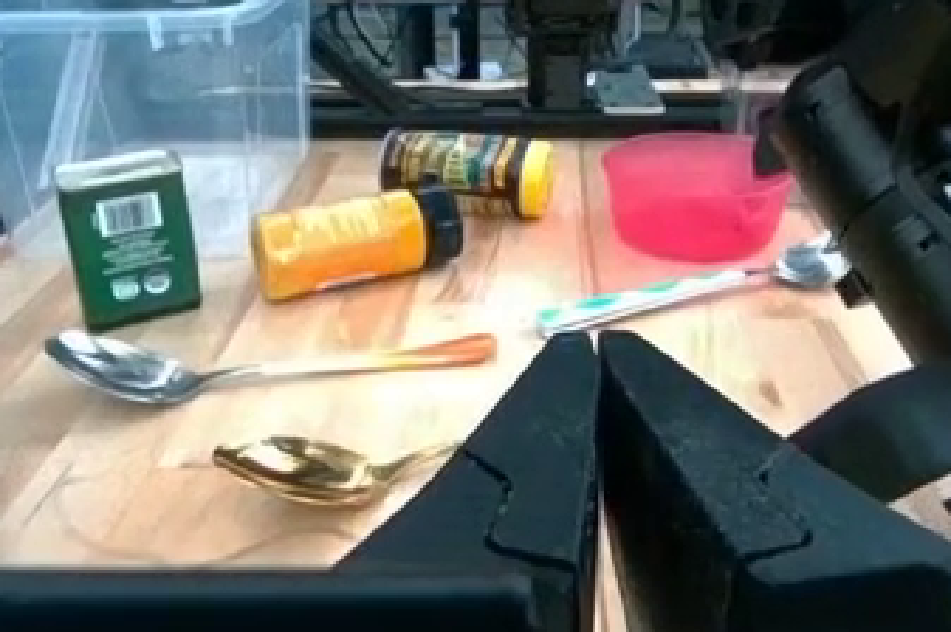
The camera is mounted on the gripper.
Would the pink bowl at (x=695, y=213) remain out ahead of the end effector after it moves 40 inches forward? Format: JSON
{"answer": false}

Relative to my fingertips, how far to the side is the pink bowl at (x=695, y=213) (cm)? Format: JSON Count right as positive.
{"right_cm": 8}

